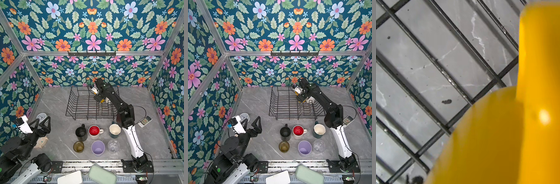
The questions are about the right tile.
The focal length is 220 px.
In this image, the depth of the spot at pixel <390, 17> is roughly 0.176 metres.
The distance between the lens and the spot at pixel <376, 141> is 0.190 metres.
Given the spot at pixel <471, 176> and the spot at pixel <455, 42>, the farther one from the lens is the spot at pixel <455, 42>.
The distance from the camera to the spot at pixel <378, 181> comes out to 0.193 metres.
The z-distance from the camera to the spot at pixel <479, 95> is 0.185 metres.
